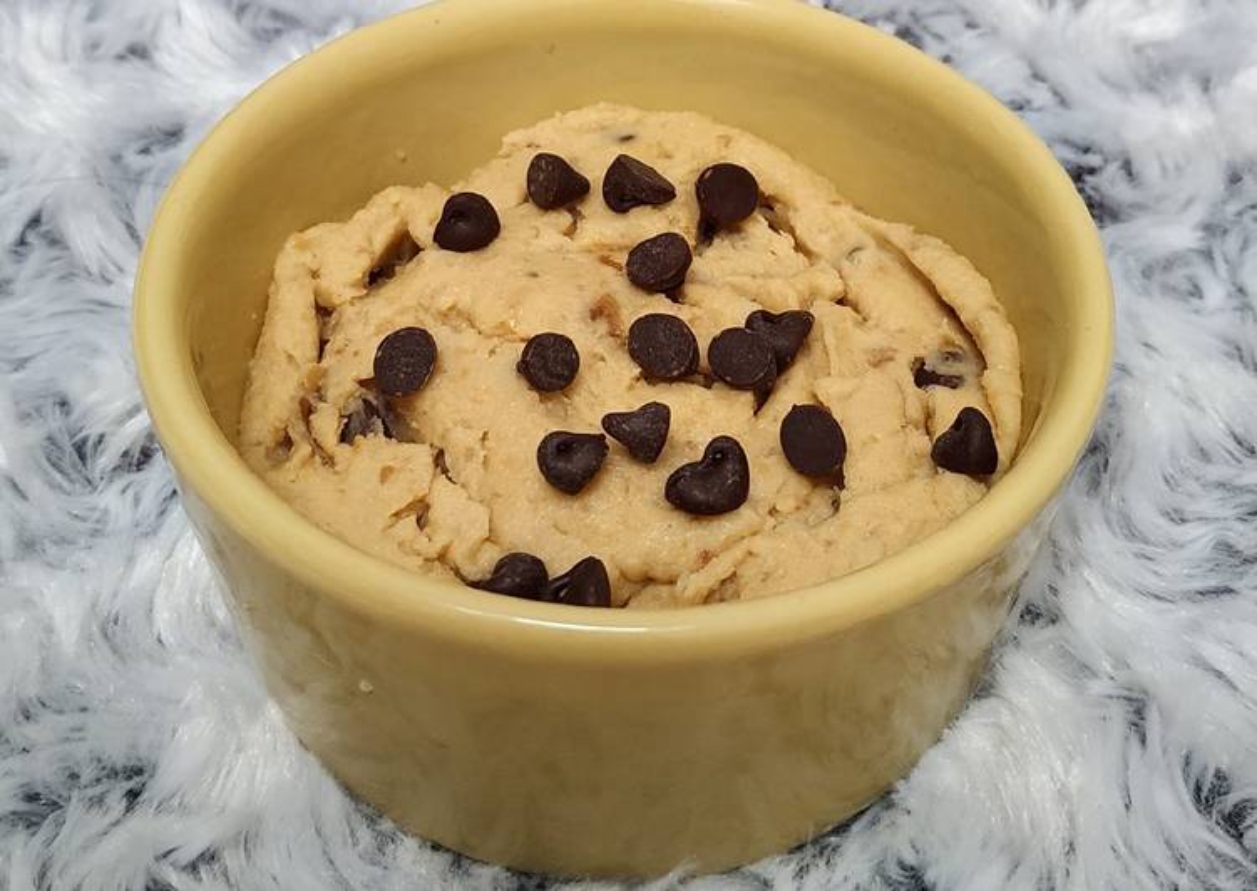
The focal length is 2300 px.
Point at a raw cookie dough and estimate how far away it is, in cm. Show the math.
Location: (588, 298)
Endpoints: (253, 372), (1016, 372)
Size in the image = 1016 - 253 = 763 px
Actual size ≈ 9.3 cm
Depth = focal length * actual size / size in the image = 2300 * 9.3 / 763 = 28.0 cm
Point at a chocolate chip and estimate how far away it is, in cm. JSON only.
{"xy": [712, 479], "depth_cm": 26.3}
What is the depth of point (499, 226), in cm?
29.8
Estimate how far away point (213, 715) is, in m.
0.288
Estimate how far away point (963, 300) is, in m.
0.292
